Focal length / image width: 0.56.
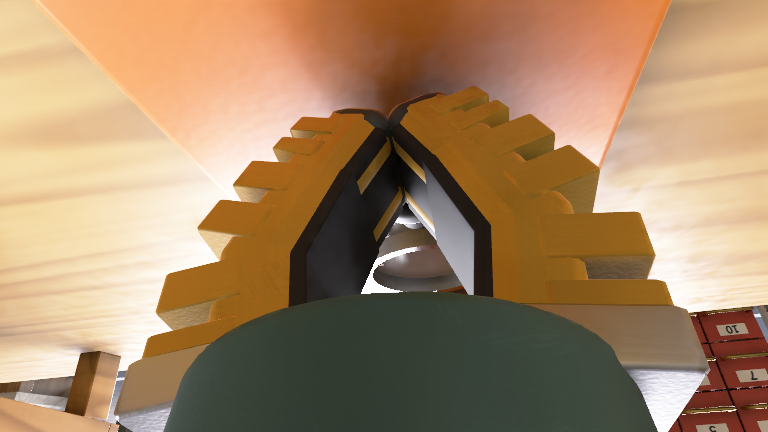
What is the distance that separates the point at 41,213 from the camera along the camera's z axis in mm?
192

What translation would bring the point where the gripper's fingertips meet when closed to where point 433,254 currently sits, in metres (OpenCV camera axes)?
(0.017, 0.029, 0.068)

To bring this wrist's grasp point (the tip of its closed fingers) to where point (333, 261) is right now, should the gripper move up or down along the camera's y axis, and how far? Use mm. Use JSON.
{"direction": "down", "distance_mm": 22}

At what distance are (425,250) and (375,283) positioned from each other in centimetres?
2.9

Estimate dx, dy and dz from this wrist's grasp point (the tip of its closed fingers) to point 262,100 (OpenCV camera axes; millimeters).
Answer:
(-37, -19, 2)

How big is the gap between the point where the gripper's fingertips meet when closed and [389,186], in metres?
0.005

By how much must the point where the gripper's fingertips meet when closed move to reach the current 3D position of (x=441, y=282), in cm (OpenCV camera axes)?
(2.4, 4.4, 9.0)

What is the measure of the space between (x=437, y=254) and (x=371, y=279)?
0.100ft

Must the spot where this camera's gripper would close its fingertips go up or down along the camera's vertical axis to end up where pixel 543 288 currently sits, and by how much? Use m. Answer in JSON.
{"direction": "down", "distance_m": 0.023}

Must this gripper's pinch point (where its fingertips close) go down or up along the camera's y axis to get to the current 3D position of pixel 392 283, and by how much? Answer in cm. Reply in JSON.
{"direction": "down", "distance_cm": 4.4}

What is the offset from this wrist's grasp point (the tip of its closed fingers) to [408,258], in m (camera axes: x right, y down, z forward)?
(0.007, 0.031, 0.071)

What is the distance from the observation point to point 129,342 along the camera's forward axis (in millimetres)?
391

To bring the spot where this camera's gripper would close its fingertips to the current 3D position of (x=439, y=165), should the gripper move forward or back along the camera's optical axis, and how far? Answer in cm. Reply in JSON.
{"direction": "back", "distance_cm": 2.5}

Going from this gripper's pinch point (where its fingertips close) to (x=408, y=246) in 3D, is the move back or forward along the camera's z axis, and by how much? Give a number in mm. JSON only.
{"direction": "forward", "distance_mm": 45}

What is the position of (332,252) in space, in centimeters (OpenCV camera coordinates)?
(-1.1, 0.8, 9.2)

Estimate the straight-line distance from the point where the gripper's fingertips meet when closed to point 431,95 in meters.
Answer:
0.02

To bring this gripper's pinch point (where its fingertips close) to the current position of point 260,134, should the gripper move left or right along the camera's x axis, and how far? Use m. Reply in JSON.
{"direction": "left", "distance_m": 0.041}

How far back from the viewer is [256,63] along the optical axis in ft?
0.35

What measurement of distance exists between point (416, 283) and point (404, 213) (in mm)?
84

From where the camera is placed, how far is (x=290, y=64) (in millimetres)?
109
